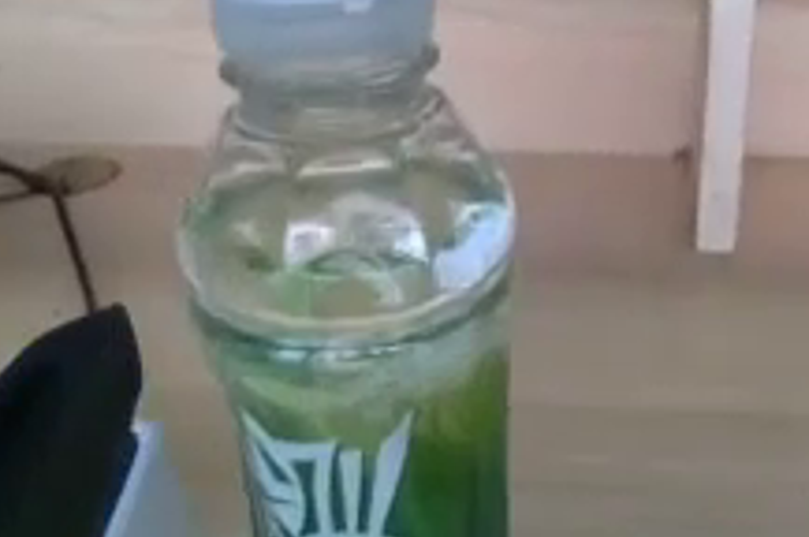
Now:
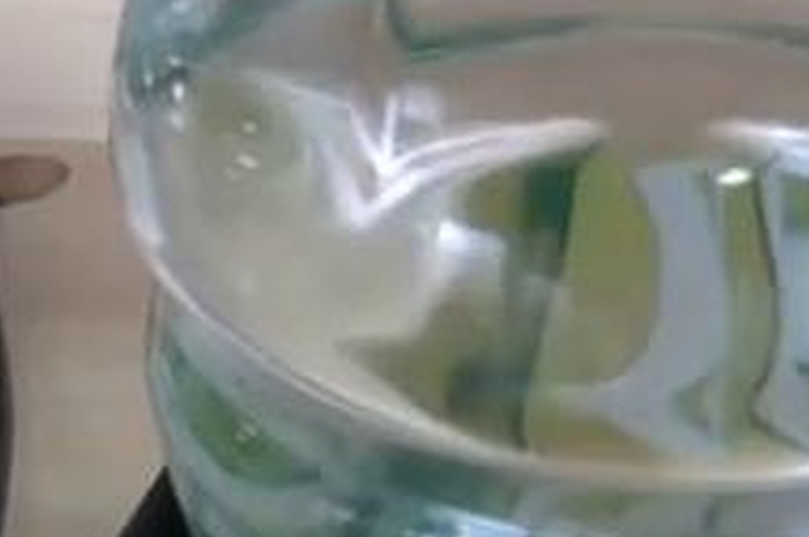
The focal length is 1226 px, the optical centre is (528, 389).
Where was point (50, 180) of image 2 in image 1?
[106, 175]
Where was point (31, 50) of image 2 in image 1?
[89, 78]
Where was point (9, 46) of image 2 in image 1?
[72, 76]
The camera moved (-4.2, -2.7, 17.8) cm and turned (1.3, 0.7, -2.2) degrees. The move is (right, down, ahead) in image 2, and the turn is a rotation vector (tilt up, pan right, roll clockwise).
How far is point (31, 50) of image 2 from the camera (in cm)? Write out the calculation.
Same point in image 1: (89, 78)
Lens distortion: small
Corrected for the turn = (89, 78) rotated by (-1.3, -0.7, 2.2) degrees = (86, 89)
Disparity in x = 86 - 31 = 55 px
Pixels from centre = 86 - 528 = -442 px
Depth = (focal length * move right - pixels from centre * move ahead) / disparity = (1226 * (-4.2) - (-442) * 17.8) / 55 = (-5149.2 - (-7867.6)) / 55 = 2718.4 / 55 = 49.4 cm
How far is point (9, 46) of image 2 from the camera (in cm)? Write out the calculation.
Same point in image 1: (72, 76)
Lens distortion: small
Corrected for the turn = (72, 76) rotated by (-1.3, -0.7, 2.2) degrees = (69, 87)
Disparity in x = 69 - 9 = 60 px
Pixels from centre = 69 - 528 = -459 px
Depth = (focal length * move right - pixels from centre * move ahead) / disparity = (1226 * (-4.2) - (-459) * 17.8) / 60 = (-5149.2 - (-8170.2)) / 60 = 3021 / 60 = 50.4 cm
